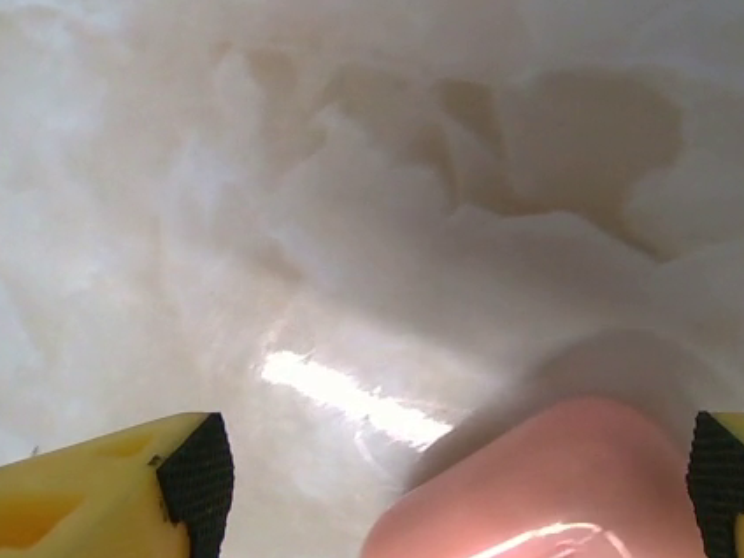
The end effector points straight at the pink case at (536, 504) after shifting 1.1 centimeters right and 1.8 centimeters down.
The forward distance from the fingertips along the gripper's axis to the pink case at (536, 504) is 0.6 centimeters.
